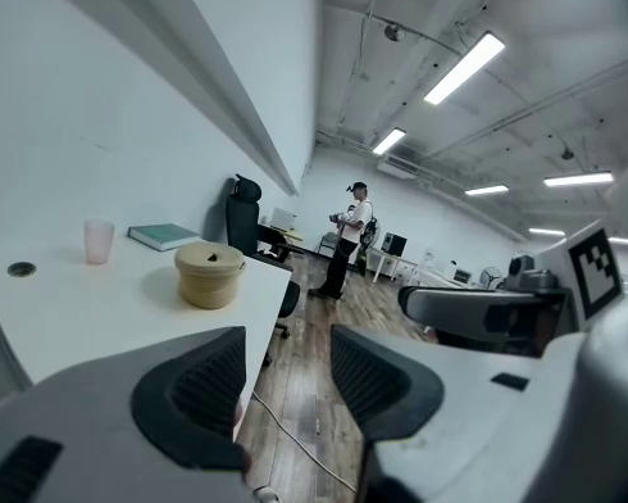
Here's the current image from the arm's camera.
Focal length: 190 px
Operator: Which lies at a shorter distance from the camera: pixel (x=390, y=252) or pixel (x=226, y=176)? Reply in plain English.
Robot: That's pixel (x=226, y=176).
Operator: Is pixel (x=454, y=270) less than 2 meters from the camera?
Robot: No
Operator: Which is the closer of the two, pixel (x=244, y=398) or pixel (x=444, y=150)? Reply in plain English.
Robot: That's pixel (x=244, y=398).
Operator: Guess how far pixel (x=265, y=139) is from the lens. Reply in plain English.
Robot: Close to 1.32 meters.
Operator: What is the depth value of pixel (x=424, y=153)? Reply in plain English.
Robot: It's about 4.43 meters away.
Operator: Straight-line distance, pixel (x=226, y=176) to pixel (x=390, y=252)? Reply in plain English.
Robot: 4.55 meters
